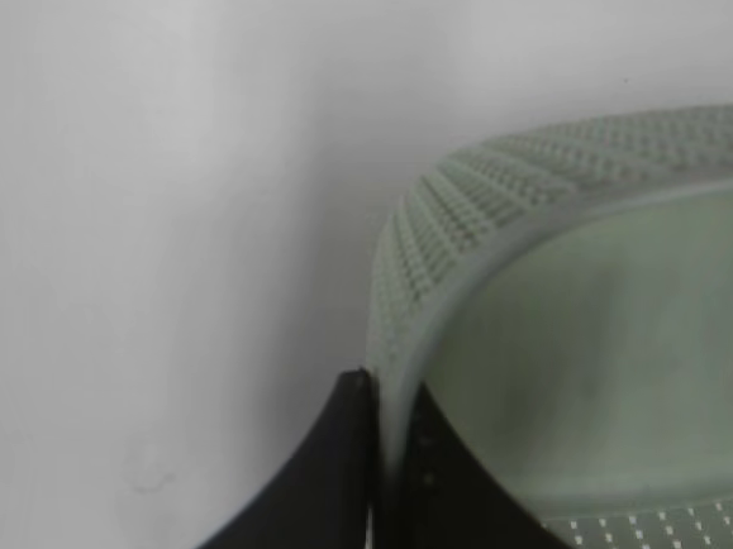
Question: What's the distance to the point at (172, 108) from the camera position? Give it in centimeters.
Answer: The camera is 21.6 cm from the point at (172, 108).

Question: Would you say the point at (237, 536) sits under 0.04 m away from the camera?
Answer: no

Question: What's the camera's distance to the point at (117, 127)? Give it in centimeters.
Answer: Looks like 21.7 cm.

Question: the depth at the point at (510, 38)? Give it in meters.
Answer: 0.214 m from the camera.

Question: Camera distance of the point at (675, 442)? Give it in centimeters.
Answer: Approximately 19.9 cm.

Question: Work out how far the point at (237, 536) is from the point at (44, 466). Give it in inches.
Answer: My estimate is 9.0 in.

